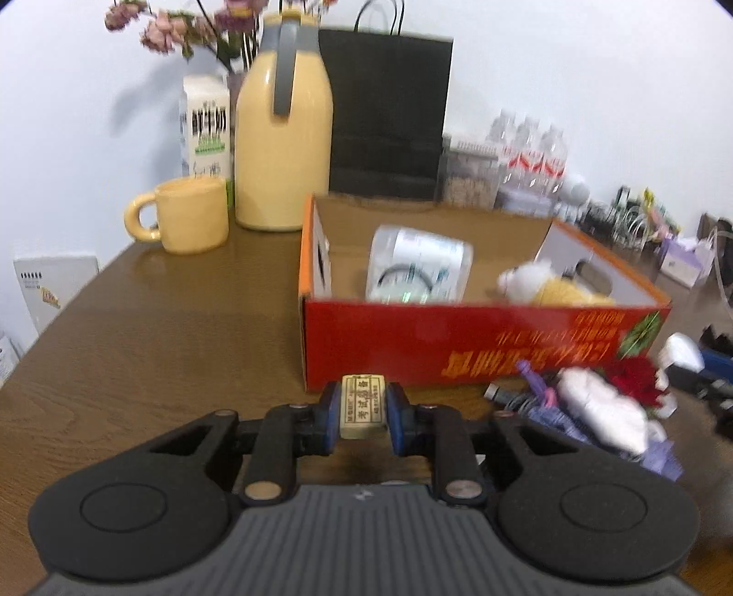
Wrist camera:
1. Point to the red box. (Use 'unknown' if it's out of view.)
<458, 334>
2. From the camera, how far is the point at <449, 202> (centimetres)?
From the lens, the point at <449, 202> is about 59.0 cm away.
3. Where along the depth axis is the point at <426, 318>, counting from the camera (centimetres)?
The image puts the point at <426, 318> at a depth of 18.6 cm.
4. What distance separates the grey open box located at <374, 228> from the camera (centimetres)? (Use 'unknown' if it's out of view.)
unknown
